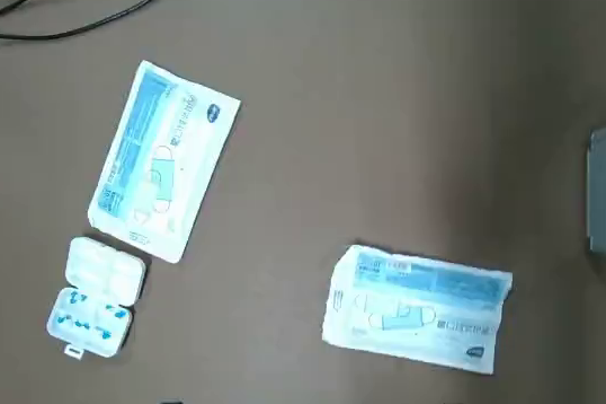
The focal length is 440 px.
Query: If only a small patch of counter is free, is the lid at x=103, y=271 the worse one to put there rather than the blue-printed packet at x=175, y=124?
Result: no
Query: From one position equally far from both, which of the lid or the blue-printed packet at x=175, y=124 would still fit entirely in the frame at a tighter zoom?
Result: the lid
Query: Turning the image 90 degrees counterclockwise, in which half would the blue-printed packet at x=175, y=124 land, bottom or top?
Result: bottom
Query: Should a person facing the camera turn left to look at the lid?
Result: no
